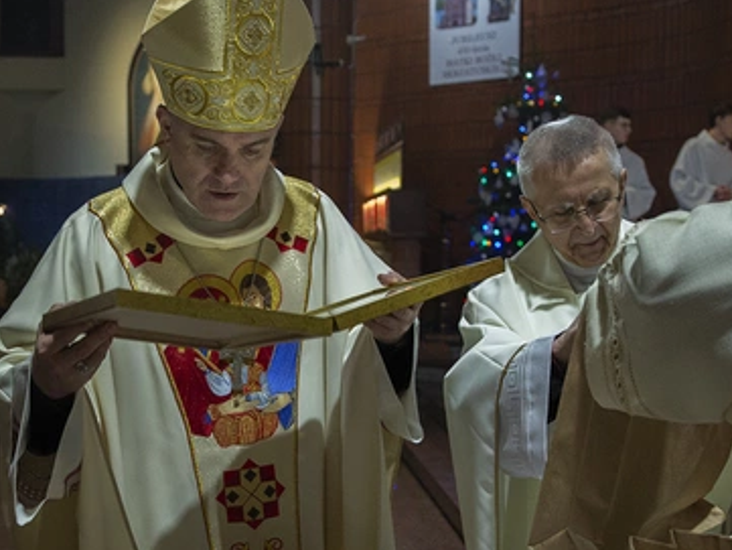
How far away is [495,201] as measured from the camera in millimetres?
11777

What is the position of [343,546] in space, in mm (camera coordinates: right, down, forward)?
(-39, 483, 2149)

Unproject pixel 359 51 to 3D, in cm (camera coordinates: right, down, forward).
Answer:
(-8, -250, 1400)

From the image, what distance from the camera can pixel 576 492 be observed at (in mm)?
1634

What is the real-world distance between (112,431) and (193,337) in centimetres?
39

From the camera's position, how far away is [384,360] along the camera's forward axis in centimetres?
207

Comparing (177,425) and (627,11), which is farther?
(627,11)

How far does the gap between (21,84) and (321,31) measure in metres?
8.51

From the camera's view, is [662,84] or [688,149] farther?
[662,84]

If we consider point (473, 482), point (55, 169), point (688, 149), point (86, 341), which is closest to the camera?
point (86, 341)

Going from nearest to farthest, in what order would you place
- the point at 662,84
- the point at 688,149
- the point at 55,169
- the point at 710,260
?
the point at 710,260, the point at 688,149, the point at 662,84, the point at 55,169

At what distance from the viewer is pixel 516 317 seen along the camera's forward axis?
256 centimetres

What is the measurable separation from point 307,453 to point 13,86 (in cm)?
1348

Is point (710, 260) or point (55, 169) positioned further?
point (55, 169)

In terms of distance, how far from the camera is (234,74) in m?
2.05

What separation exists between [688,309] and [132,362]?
3.38ft

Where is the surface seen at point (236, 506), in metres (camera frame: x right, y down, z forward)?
(-0.22, 0.40, 2.06)

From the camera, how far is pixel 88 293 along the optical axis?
2.10m

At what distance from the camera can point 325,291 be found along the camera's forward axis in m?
2.19

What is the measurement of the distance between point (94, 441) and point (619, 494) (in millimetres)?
855

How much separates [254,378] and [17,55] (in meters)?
13.5

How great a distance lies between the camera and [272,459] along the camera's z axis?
209 centimetres

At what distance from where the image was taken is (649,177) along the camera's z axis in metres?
11.7
